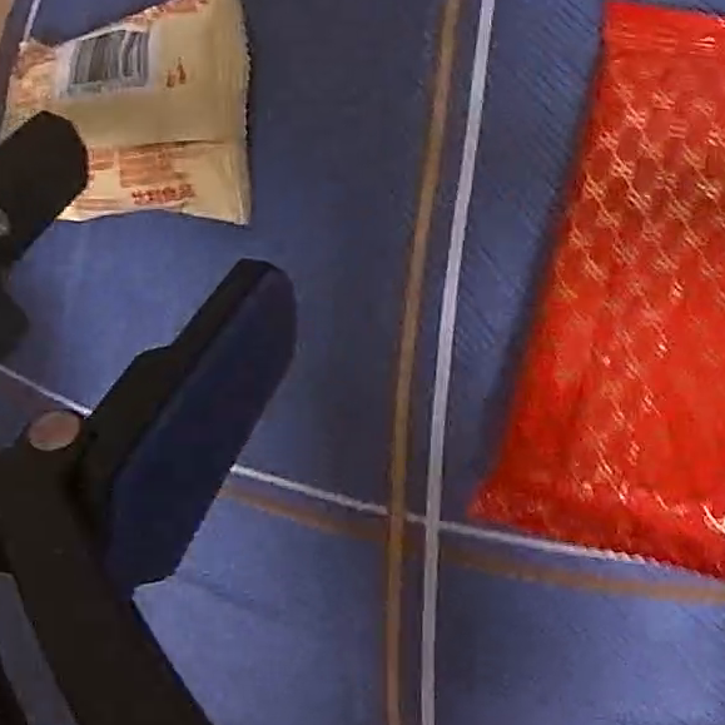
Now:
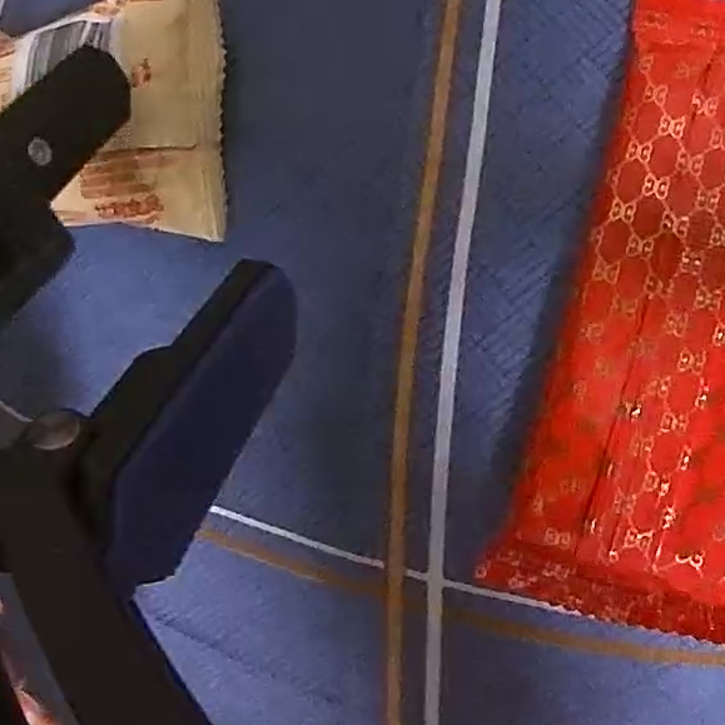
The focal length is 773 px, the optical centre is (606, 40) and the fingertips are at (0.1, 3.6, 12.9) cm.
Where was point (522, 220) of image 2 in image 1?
[510, 200]
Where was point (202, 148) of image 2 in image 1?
[230, 141]
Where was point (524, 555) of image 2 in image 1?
[510, 493]
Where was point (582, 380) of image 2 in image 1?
[561, 336]
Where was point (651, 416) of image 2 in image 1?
[619, 365]
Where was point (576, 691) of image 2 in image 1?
[555, 623]
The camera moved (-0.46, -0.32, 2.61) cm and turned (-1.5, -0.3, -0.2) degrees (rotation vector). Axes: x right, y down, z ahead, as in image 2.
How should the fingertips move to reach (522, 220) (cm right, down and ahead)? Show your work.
Same point in image 1: (510, 200)
Lens distortion: small
With the camera's turn undone = (510, 200) rotated by (1.5, 0.3, 0.2) degrees = (514, 179)
Shift in y = 179 − 220 = -41 px
Pixels from centre = 179 − 40 = 139 px
Depth = (focal length × move down − pixels from centre × move ahead) ÷ shift = (773 × (-0.32) − 139 × 2.61) ÷ (-41) = (-247.36 − 362.79) ÷ (-41) = -610.15 ÷ (-41) = 14.9 cm
Right of the camera ≈ -1.7 cm
Down from the camera ≈ 3.6 cm
Offset = (right, down, depth) − fingertips = (-1.7, 3.6, 14.9) − (0.1, 3.6, 12.9) = (-1.8, 0.0, 2.0) cm
Between the fingers? no
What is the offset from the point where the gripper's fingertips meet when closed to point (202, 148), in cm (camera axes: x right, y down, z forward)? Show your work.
Same point in image 1: (230, 141)
Lens distortion: too large to triangulate
Depth by eye ≈ 15.8 cm
Right of the camera ≈ -9.2 cm
Down from the camera ≈ 2.5 cm
Offset = (right, down, depth) − fingertips = (-9.2, 2.5, 15.8) − (0.1, 3.6, 12.9) = (-9.3, -1.1, 2.9) cm
Between the fingers? no
